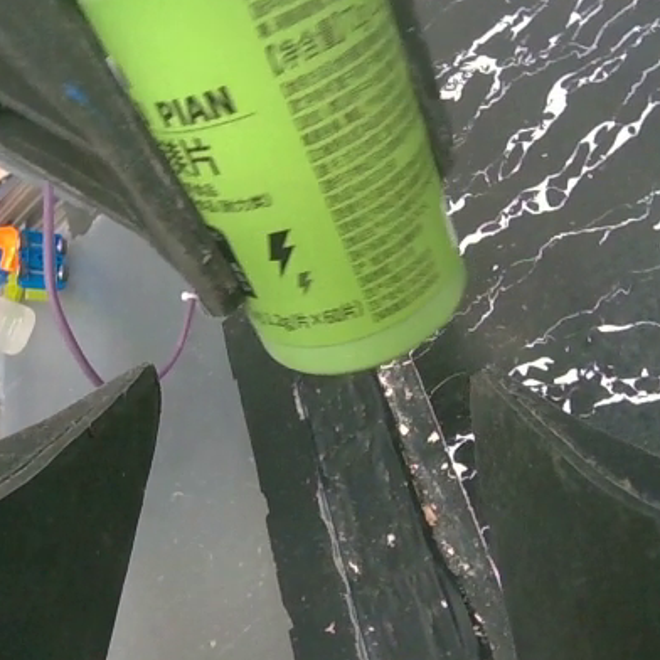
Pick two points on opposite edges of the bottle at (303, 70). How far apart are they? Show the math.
Physical size ≈ 4.6 cm
Edge pixels: (160, 146), (394, 23)
Apparent size = √((394 - 160)² + (146 - 23)²) = 264 px
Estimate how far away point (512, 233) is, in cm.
44.8
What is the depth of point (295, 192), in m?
0.111
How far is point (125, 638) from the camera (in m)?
0.540
